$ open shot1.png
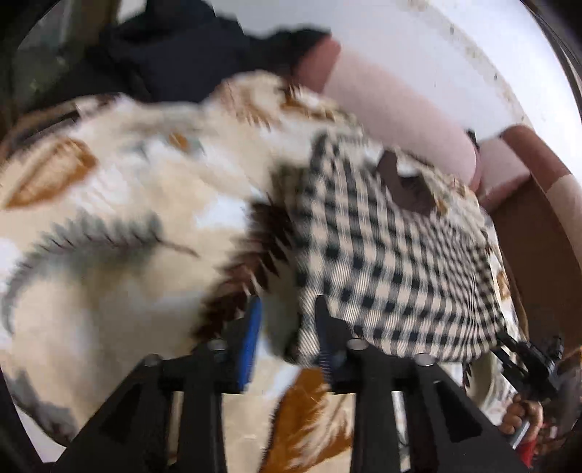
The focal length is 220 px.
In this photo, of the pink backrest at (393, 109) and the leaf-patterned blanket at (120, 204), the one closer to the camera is the leaf-patterned blanket.
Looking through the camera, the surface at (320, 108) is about 46 centimeters away.
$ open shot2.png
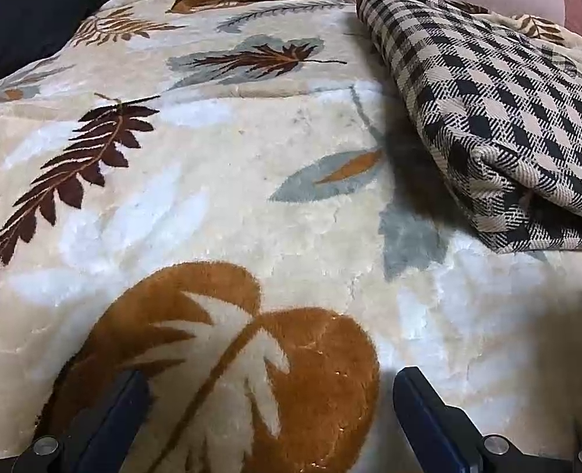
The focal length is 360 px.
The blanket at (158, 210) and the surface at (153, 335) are 7 centimeters apart.
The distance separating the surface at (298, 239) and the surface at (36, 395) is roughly 13 centimeters.
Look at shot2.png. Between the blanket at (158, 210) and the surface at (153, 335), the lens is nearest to the surface at (153, 335).
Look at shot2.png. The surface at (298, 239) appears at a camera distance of 16 centimeters.
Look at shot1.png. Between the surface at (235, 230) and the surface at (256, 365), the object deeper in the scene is the surface at (235, 230).
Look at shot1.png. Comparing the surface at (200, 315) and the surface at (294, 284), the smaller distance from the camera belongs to the surface at (200, 315).
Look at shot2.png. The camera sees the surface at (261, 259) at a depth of 15 centimeters.
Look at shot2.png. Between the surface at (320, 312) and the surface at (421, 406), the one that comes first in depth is the surface at (421, 406).
